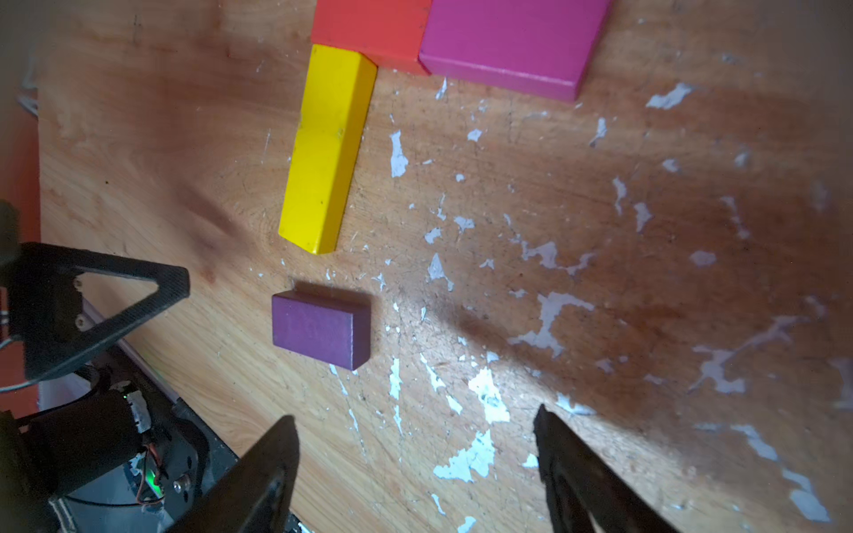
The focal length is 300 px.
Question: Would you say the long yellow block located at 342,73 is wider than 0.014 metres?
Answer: Yes

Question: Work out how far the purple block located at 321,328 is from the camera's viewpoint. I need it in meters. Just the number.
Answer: 0.158

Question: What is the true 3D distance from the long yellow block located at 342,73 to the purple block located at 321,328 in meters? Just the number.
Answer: 0.117

